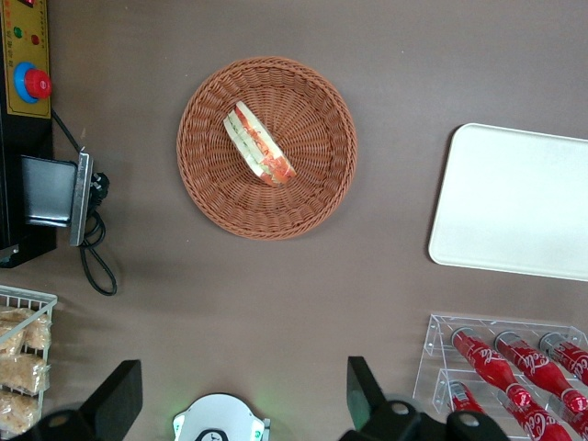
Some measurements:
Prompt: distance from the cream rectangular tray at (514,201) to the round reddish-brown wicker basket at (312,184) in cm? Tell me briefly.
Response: My estimate is 38.1 centimetres.

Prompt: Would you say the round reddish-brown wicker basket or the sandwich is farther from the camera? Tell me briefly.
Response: I think the round reddish-brown wicker basket.

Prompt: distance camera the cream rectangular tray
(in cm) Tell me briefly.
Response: The cream rectangular tray sits about 66.1 centimetres away.

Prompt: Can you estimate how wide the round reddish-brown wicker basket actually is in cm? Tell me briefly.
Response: 29.4 centimetres wide.

